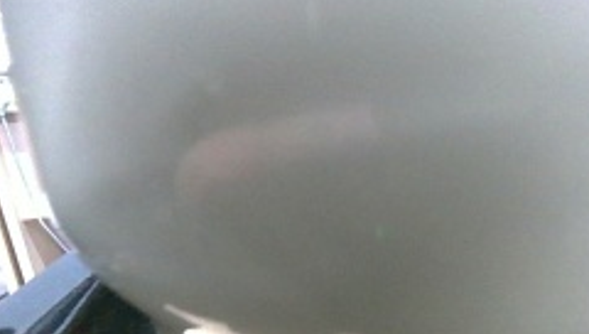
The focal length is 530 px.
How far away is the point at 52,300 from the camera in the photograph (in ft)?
0.240

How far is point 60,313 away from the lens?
0.234ft

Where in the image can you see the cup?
(408, 173)

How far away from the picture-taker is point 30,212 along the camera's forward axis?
140.7 centimetres

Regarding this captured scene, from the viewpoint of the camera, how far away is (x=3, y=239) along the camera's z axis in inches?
55.58

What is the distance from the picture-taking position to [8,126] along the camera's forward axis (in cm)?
132.8
